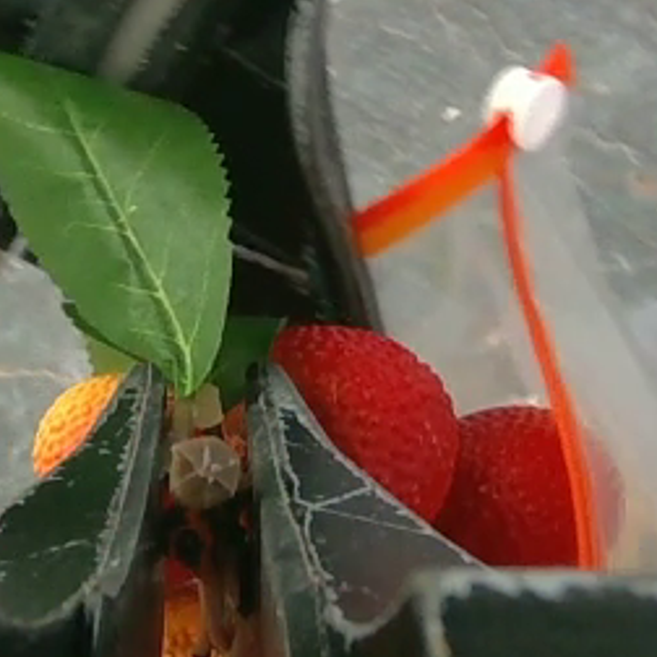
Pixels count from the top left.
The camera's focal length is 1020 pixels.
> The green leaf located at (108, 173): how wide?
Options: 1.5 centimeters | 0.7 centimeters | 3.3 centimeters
3.3 centimeters
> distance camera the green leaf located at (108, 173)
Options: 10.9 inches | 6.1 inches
6.1 inches
